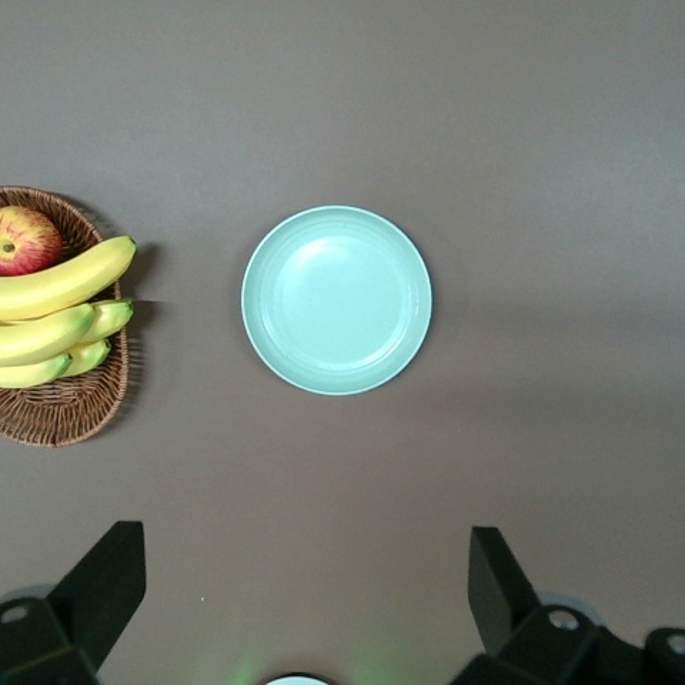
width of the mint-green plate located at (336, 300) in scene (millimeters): 201
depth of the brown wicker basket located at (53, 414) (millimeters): 623
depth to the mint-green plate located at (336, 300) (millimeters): 596
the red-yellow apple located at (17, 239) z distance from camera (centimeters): 52
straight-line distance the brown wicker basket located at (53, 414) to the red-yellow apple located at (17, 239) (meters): 0.21
